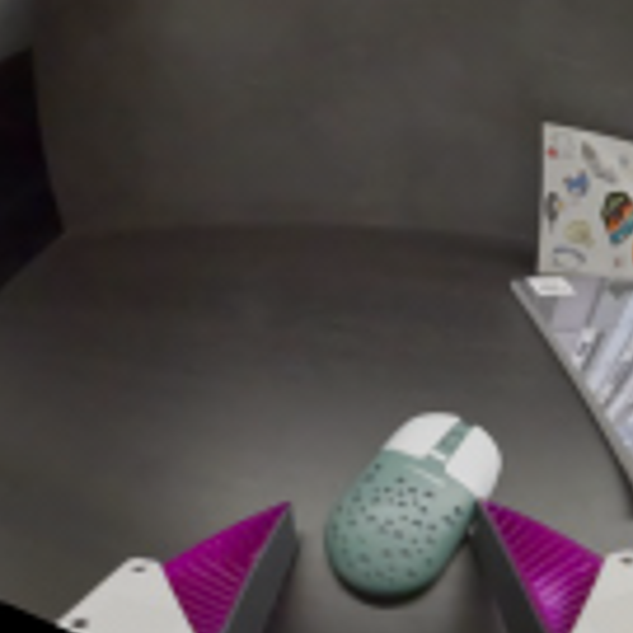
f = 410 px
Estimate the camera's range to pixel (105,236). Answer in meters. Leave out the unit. 0.56
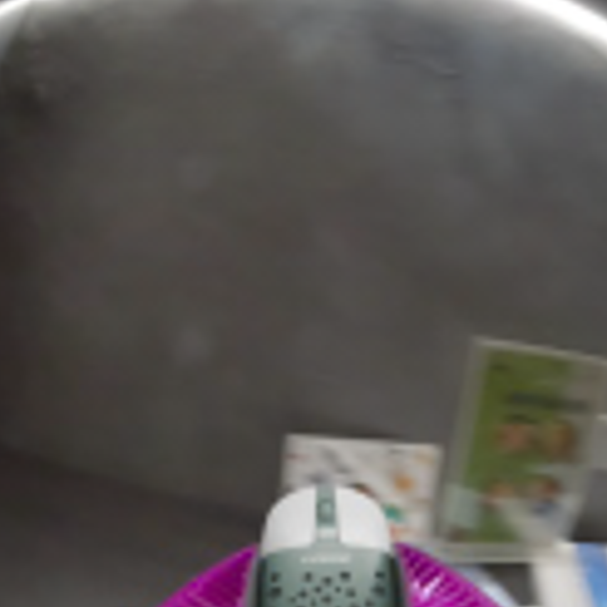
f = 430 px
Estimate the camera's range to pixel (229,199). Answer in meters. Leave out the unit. 0.58
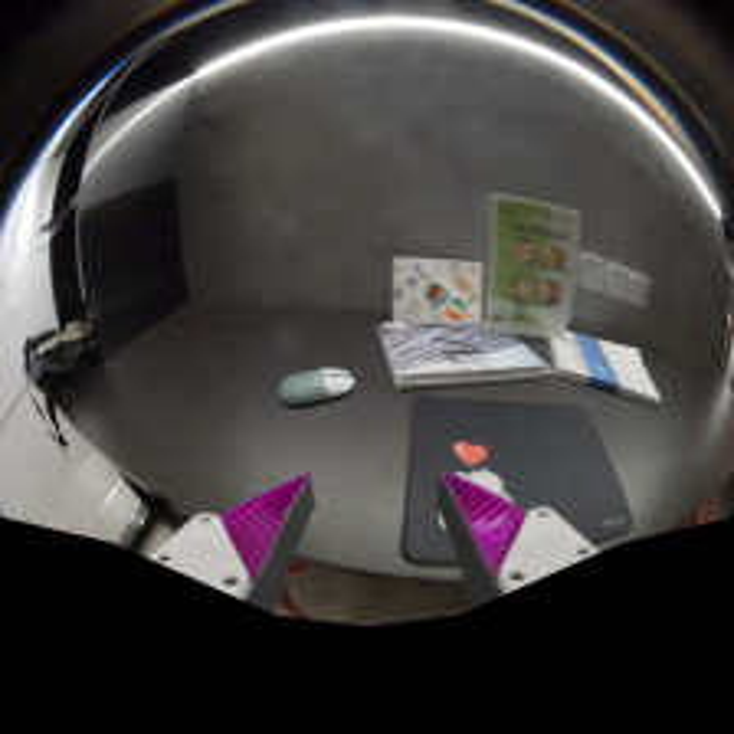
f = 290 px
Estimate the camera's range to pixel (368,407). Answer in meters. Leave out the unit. 0.40
